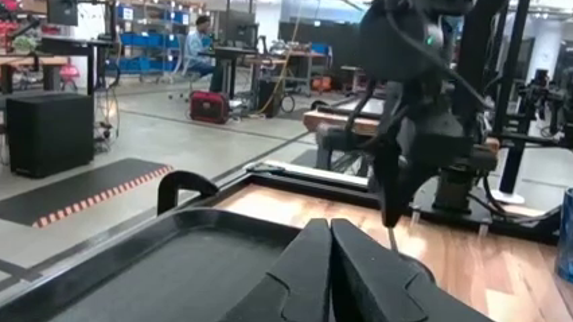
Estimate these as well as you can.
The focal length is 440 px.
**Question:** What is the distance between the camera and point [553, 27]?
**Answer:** 4.947 m.

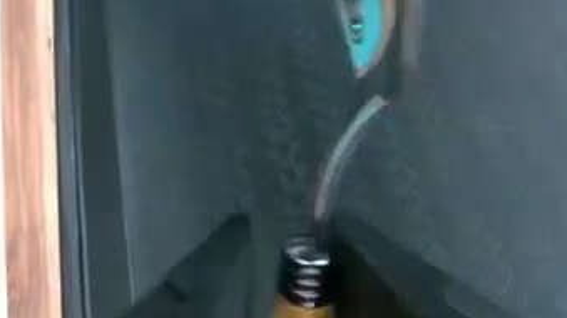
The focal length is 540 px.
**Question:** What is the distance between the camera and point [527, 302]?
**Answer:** 0.217 m.

